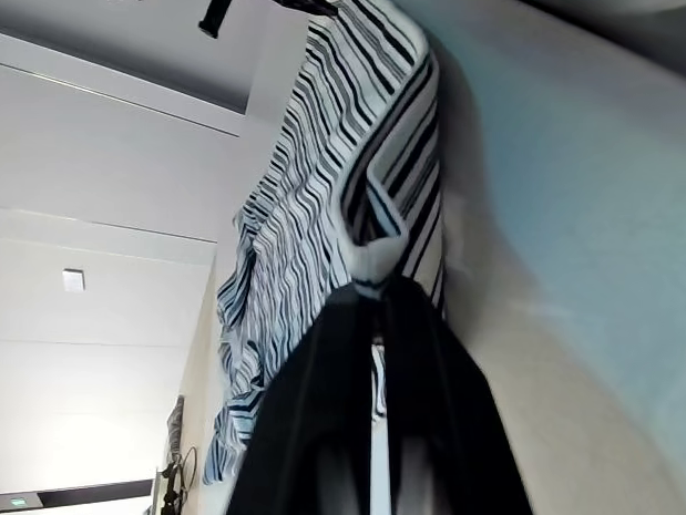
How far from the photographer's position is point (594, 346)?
0.286ft

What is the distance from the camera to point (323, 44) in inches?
9.80

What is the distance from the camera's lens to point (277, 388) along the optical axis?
65mm

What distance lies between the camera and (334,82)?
0.221 metres

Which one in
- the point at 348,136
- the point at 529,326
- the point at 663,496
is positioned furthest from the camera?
the point at 348,136

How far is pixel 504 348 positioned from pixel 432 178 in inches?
2.47

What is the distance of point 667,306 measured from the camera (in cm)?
7.5

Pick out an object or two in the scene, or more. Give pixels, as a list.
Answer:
- cloth [368,256]

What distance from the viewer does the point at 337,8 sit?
0.734 feet

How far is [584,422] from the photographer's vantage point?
8.6 cm

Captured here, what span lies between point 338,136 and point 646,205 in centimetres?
16.3

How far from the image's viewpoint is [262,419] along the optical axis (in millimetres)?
61

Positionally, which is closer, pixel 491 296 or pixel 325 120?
pixel 491 296

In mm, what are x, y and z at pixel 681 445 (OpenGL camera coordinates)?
(76, -42, -68)

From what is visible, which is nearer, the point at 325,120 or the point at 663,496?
the point at 663,496

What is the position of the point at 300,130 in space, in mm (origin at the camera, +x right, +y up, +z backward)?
(-35, 107, -290)

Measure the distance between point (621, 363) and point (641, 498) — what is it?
3.1 centimetres

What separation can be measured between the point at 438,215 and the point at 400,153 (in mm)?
26
